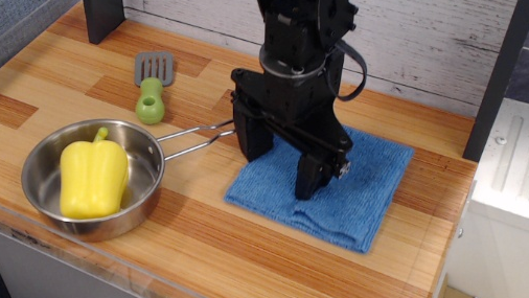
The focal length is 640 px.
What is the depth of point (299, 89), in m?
0.38
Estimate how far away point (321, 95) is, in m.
0.41
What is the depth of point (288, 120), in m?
0.40
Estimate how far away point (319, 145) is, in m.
0.41
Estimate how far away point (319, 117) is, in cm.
40.8
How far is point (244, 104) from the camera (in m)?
0.44
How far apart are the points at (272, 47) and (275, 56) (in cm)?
0.6
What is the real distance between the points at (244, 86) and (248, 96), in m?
0.01
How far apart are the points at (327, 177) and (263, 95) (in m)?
0.08
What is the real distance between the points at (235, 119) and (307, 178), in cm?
7.0
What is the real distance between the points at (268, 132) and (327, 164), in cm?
7.6
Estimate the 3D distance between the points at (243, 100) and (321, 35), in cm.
10.5
